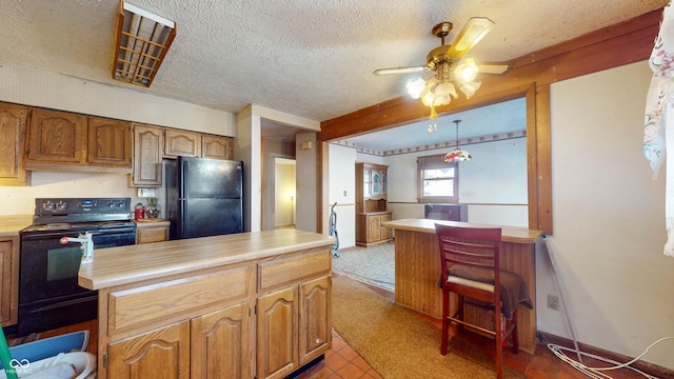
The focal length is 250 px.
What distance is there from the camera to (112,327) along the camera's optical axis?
996 millimetres

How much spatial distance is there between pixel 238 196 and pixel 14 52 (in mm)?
2282

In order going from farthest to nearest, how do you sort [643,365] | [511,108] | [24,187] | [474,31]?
[511,108]
[24,187]
[643,365]
[474,31]

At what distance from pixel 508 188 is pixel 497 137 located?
1120 millimetres

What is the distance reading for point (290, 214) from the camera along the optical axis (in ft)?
29.5

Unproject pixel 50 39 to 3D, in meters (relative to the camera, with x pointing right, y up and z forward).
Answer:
(-2.29, 1.20, 1.98)

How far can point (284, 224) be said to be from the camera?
8805 millimetres

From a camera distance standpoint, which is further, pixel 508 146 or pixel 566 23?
pixel 508 146

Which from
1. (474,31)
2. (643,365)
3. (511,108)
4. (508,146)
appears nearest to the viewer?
(474,31)

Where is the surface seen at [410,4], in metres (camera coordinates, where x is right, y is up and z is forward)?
(0.48, 1.21, 1.62)

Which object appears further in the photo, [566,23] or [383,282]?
[383,282]

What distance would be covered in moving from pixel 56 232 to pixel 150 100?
1.71 meters

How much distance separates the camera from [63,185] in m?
2.75

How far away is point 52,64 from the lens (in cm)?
238

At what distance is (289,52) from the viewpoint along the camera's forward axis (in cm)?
216

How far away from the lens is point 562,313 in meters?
2.01

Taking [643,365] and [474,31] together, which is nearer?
[474,31]

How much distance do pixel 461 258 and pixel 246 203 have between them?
2708mm

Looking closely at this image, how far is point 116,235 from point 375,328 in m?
2.76

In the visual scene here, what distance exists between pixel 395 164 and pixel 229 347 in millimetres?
6283

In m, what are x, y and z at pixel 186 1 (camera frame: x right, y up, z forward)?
(-0.96, 1.20, 1.58)

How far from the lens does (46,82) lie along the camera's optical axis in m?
2.50

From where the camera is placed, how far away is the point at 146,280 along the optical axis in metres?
1.07
